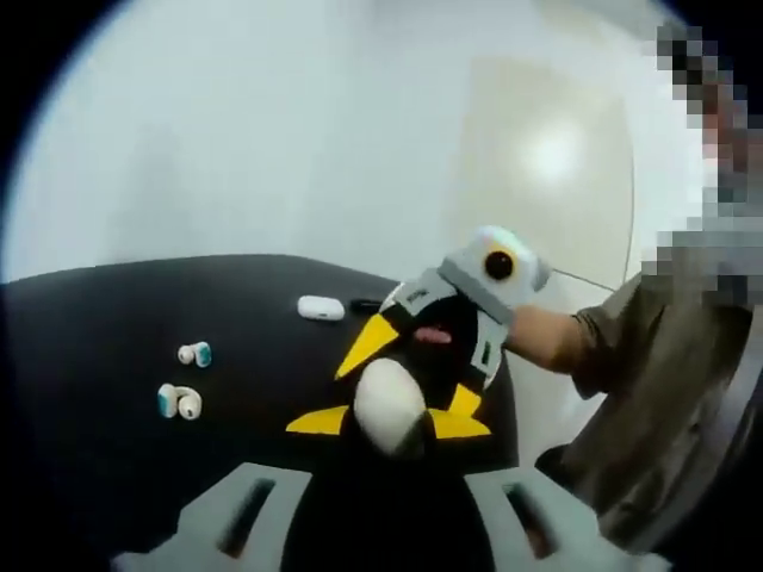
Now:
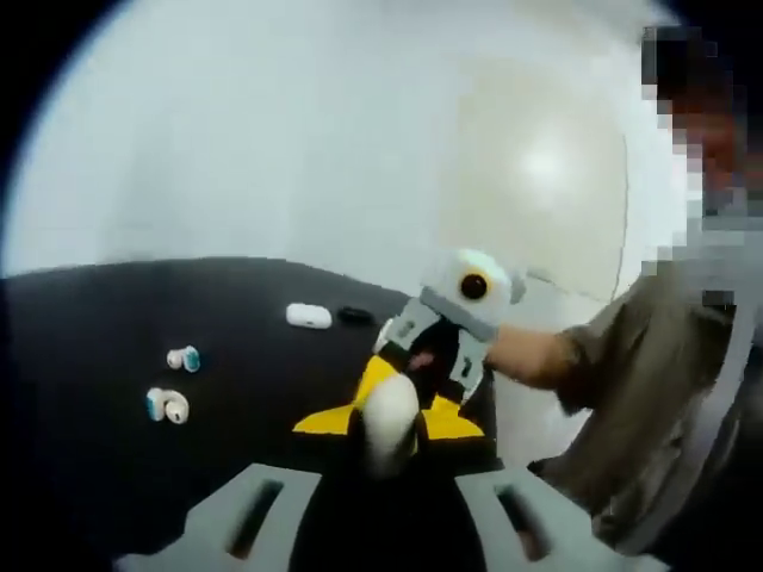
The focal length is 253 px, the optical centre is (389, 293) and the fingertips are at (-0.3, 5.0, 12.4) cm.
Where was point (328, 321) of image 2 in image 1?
[341, 312]
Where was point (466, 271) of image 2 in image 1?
[491, 248]
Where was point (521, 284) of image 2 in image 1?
[546, 267]
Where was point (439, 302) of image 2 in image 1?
[460, 277]
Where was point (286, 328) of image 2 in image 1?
[298, 320]
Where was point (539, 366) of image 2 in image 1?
[556, 348]
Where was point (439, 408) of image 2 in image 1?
[459, 400]
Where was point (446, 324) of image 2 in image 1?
[463, 301]
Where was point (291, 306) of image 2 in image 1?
[303, 299]
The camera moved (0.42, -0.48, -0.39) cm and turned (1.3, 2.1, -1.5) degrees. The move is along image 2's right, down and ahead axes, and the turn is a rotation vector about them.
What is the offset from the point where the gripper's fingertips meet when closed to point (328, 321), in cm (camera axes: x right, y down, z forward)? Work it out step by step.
Match in image 1: (341, 312)
Lens distortion: small
With the camera's turn undone = (341, 312) rotated by (-1.3, -2.1, 1.5) degrees = (331, 317)
Disparity in y = 317 - 321 = -4 px, too small to triangulate
Estimated depth: about 31.6 cm
Right of the camera: about -7.8 cm
Down from the camera: about 3.5 cm
From the fingertips = (right, down, depth) - fingertips = (-7.8, 3.5, 31.6) - (-0.3, 5.0, 12.4) = (-7.5, -1.5, 19.2) cm
Between the fingers? no
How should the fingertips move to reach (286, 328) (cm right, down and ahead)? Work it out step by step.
Match in image 1: (298, 320)
Lens distortion: small
With the camera's turn undone = (298, 320) rotated by (-1.3, -2.1, 1.5) degrees = (286, 324)
Disparity in y = 324 - 328 = -4 px, too small to triangulate
Estimated depth: about 28.0 cm
Right of the camera: about -12.1 cm
Down from the camera: about 4.1 cm
From the fingertips = (right, down, depth) - fingertips = (-12.1, 4.1, 28.0) - (-0.3, 5.0, 12.4) = (-11.8, -0.9, 15.6) cm
Between the fingers? no
